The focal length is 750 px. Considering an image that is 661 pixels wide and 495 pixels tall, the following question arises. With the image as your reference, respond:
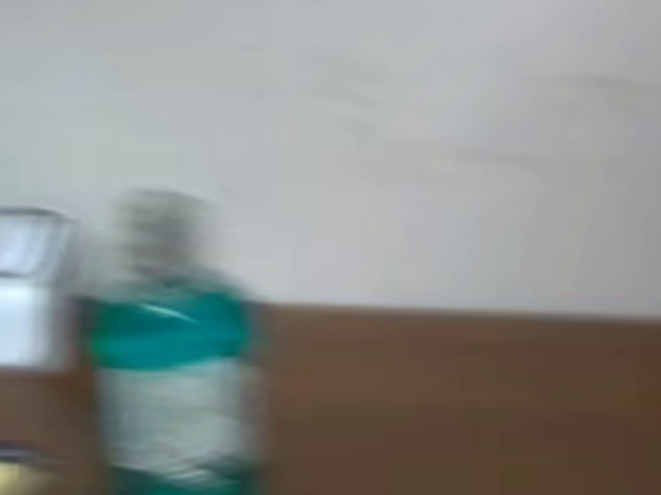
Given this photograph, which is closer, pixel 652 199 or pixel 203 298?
pixel 203 298

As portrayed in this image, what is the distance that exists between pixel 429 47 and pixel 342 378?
10.23 inches

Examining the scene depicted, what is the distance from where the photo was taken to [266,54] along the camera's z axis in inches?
23.17

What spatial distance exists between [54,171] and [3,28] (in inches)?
4.84

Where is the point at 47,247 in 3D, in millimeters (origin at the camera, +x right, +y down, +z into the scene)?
(-218, 0, 552)

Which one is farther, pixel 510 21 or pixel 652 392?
pixel 510 21

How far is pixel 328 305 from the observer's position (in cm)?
65.8

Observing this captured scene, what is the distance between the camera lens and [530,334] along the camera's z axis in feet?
2.017

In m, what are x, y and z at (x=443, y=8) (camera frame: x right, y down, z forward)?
(0.082, -0.179, 0.577)

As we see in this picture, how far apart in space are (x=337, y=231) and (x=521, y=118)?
0.169 m

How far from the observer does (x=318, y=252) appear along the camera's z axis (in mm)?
645

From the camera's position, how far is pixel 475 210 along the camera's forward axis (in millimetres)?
631

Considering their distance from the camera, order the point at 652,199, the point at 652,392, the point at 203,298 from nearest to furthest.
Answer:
the point at 203,298
the point at 652,392
the point at 652,199

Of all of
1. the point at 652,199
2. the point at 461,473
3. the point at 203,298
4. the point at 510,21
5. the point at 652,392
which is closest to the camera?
the point at 203,298

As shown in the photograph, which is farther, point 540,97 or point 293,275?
point 293,275

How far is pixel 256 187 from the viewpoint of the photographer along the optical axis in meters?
0.626

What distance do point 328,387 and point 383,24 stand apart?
27.7cm

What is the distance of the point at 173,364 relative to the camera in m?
0.346

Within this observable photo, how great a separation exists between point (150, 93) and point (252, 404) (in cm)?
26.8

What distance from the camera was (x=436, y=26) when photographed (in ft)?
1.909

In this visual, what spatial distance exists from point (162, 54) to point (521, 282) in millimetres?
352

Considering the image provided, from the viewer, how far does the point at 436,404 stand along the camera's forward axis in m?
0.510

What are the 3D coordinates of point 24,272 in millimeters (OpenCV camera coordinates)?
(-227, 19, 530)
